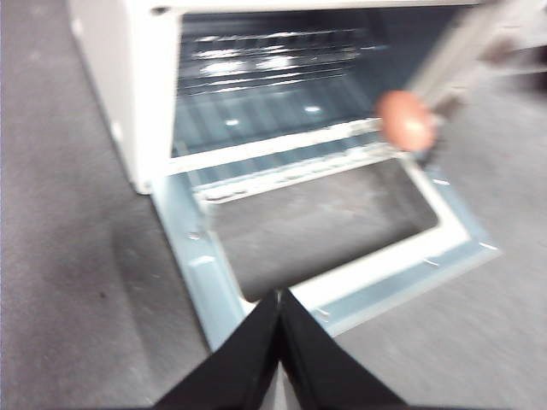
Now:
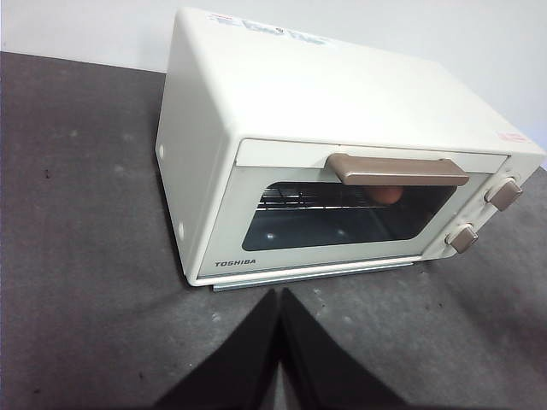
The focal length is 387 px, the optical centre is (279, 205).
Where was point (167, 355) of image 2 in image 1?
[129, 270]
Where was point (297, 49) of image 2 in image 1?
out of view
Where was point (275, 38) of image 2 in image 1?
out of view
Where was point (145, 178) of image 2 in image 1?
[71, 64]
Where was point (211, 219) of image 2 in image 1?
[144, 118]
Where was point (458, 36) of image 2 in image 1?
out of view
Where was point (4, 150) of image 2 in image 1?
out of view
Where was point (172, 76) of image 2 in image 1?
out of view
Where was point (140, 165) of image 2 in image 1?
[61, 47]
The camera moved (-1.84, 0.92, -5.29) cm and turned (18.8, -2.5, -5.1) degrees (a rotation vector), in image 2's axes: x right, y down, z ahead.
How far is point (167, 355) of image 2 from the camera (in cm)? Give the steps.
Same point in image 1: (129, 270)
Lens distortion: small
Without the rotation = (129, 270) rotated by (-18.8, 2.5, 5.1) degrees = (121, 396)
Parallax in x = 121 - 167 = -46 px
Pixels from centre = 121 - 279 = -158 px
Depth = (focal length * move right - pixels from centre * move ahead) / parallax = (387 * (-1.84) - (-158) * (-5.29)) / (-46) = (-712.08 - 835.82) / (-46) = -1547.9 / (-46) = 33.6 cm
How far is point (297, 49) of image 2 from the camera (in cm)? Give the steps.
Same point in image 1: out of view, so can't triangulate
Depth ~ 39.4 cm
